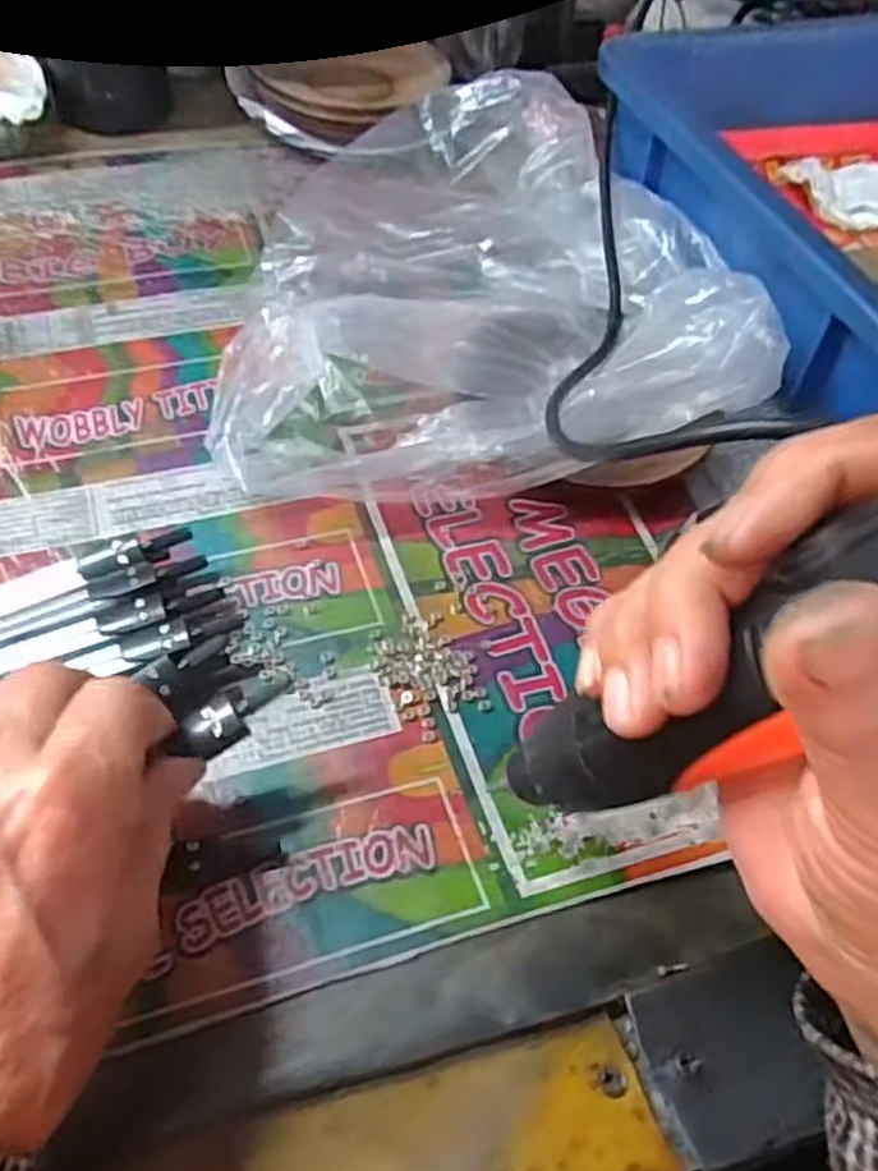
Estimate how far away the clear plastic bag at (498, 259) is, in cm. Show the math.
Opposite edges: (226, 348), (788, 348)
True span ≈ 26.5 cm
Span in the image = 788 - 226 = 562 px
Focal length ≈ 880 px
Distance from the camera = focal length · true span / span in the image = 880 · 26.5 / 562 = 41.5 cm
